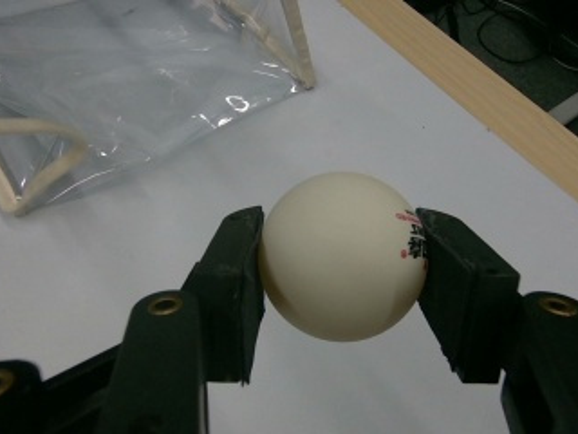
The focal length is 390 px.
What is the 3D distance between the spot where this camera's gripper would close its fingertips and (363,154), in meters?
0.21

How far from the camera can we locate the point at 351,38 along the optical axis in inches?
14.95

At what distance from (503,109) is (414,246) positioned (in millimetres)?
362

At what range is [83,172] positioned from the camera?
0.922 feet

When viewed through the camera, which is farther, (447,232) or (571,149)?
(571,149)

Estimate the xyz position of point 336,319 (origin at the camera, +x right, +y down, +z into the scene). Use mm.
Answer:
(10, 21, 82)

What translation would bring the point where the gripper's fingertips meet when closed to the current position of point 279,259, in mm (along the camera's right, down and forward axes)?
(-16, 3, -26)

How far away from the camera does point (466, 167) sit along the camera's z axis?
0.31 meters

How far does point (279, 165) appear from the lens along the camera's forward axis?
0.30 meters

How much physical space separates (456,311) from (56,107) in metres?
0.33

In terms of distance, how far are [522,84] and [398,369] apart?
1.42 meters

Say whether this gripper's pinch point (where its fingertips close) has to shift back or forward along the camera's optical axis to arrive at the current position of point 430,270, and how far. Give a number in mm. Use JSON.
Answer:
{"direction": "back", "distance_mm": 25}

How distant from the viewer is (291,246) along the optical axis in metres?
0.09

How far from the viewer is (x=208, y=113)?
0.32 meters

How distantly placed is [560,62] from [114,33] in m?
1.60

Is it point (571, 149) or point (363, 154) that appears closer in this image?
point (363, 154)

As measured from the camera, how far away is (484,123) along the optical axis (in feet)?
1.19

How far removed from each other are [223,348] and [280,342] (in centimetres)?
16.9

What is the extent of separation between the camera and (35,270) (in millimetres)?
246

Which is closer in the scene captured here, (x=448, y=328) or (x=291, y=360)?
(x=448, y=328)

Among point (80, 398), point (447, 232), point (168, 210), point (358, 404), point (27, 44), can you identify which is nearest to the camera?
point (80, 398)

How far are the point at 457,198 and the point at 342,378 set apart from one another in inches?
6.38

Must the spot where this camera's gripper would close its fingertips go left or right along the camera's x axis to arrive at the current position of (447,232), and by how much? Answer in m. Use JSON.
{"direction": "right", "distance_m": 0.021}

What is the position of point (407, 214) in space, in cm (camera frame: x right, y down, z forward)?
(2.7, -0.1, 8.9)

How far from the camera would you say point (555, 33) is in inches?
55.69

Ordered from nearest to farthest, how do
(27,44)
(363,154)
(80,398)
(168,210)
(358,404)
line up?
1. (80,398)
2. (358,404)
3. (168,210)
4. (363,154)
5. (27,44)

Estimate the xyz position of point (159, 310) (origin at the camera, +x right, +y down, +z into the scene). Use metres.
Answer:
(-0.022, 0.016, 0.069)
